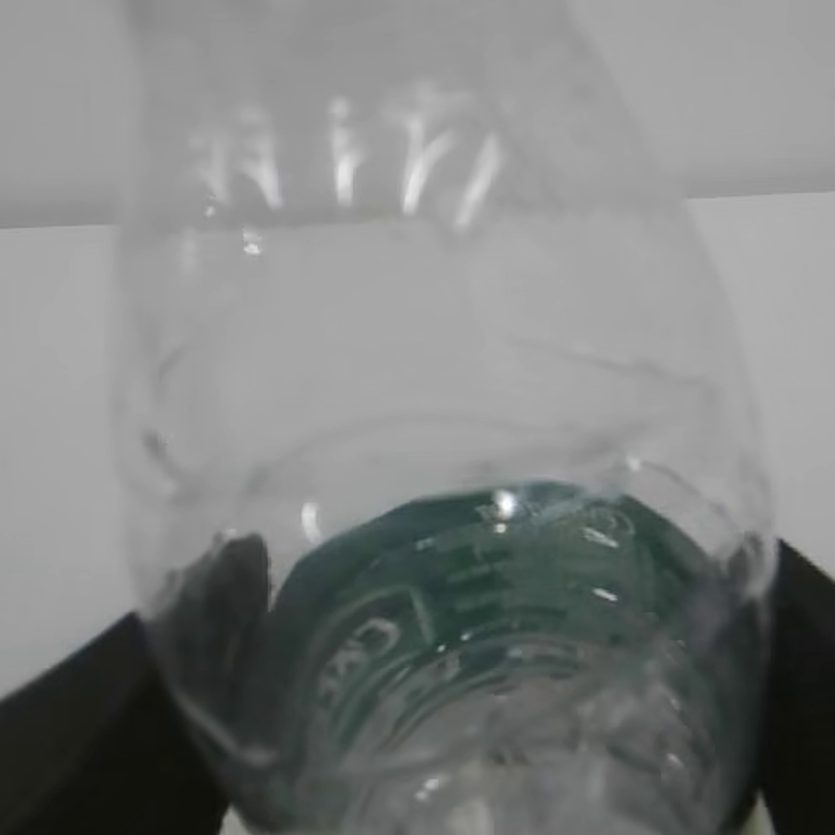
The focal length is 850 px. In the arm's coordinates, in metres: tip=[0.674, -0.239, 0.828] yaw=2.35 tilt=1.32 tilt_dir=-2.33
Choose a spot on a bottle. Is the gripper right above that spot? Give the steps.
Bottle: pixel (453, 244)
Spot straight below the gripper: (523, 766)
Offset right in the picture ≈ -0.021 m
Offset up in the picture ≈ 0.247 m
Picture right, in the arm's axes = (cos(yaw), sin(yaw)) = (cos(2.35), sin(2.35)) = (-0.703, 0.711)
Picture up, in the arm's axes = (-sin(yaw), cos(yaw)) = (-0.711, -0.703)
Move = offset right · picture right + offset up · picture up = -0.021 · (-0.703, 0.711) + 0.247 · (-0.711, -0.703) = (-0.161, -0.189) m
Goal = tip + move = (0.674, -0.239) + (-0.161, -0.189) = (0.513, -0.428) m
Distance to move = √((-0.161)² + (-0.189)²) = 0.248 m
Lined up (within 0.02 m)? 0.248 ≥ 0.02, so no
